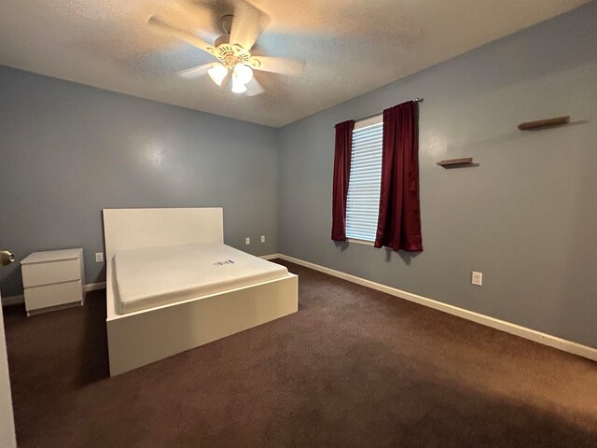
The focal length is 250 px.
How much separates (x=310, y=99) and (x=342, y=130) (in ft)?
1.86

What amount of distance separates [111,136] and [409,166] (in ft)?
11.2

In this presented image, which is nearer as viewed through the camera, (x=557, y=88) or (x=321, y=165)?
(x=557, y=88)

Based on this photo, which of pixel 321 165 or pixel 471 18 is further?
pixel 321 165

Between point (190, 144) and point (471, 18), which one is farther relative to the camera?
point (190, 144)

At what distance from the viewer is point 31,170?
2.63m

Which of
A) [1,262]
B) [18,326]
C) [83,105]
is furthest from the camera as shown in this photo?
[83,105]

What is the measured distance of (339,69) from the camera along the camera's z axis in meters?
2.48

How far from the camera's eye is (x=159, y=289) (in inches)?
69.4

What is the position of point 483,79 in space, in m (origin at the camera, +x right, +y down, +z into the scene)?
(1.56, -1.21, 2.13)

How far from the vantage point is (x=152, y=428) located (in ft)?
4.01

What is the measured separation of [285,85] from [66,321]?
3.12 meters

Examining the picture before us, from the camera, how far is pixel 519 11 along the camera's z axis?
1738 millimetres

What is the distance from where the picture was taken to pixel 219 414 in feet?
4.29

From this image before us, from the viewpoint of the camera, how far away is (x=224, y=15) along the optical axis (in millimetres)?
1755

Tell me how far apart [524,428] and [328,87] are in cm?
311

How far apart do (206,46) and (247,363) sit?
2.17 meters

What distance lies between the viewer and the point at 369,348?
1892mm

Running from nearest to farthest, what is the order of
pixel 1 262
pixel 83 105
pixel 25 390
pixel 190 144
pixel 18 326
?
pixel 1 262 → pixel 25 390 → pixel 18 326 → pixel 83 105 → pixel 190 144

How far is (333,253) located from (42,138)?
3574 millimetres

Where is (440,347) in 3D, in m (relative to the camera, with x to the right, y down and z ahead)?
(1.07, 0.93, 1.90)

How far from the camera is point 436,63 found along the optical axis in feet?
7.79

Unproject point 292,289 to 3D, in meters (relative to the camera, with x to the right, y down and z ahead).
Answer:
(-0.06, 0.61, 2.34)
